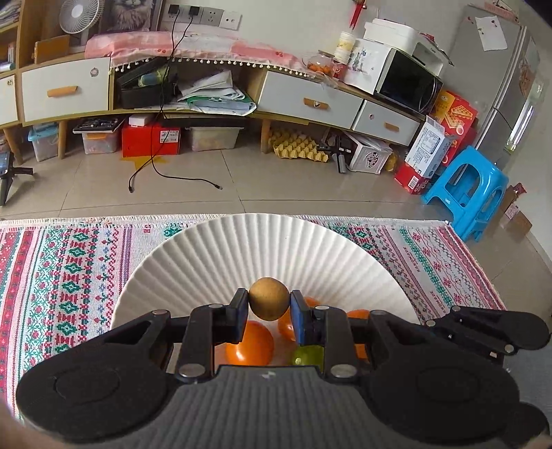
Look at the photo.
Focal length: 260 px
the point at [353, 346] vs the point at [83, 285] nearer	The point at [353, 346].
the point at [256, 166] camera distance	101 centimetres.
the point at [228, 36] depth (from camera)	85 centimetres.
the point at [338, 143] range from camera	113 centimetres.
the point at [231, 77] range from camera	87 centimetres.
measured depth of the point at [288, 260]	20 centimetres.
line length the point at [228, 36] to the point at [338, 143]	72 centimetres.
